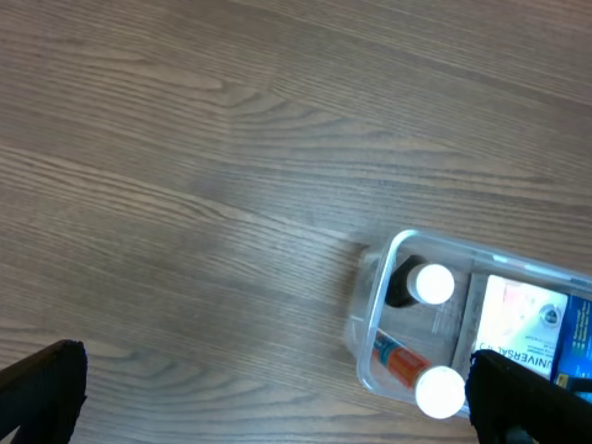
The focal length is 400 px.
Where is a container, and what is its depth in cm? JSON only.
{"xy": [434, 328], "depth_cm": 41.2}
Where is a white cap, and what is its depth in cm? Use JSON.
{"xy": [439, 389], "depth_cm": 26.2}
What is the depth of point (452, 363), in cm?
41.2
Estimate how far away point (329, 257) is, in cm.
40.9
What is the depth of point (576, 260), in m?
0.432
